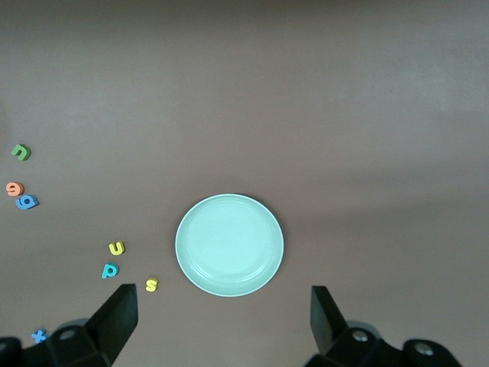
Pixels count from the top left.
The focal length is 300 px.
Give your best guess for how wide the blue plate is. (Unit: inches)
roughly 7.7 inches
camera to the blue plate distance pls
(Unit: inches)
roughly 22.0 inches
